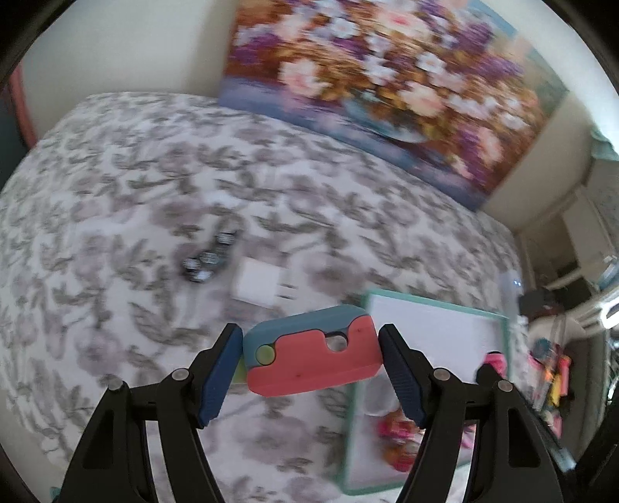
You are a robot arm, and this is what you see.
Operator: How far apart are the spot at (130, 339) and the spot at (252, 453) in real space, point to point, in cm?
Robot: ~16.6 cm
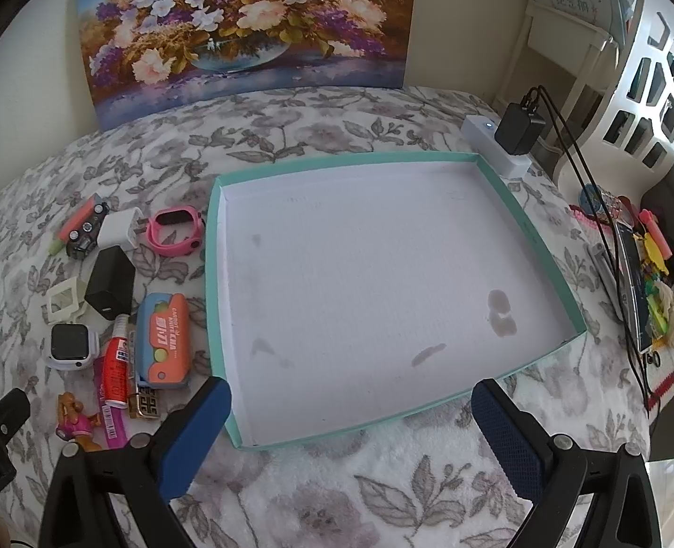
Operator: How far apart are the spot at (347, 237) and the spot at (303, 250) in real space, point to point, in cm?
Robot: ~3.9 cm
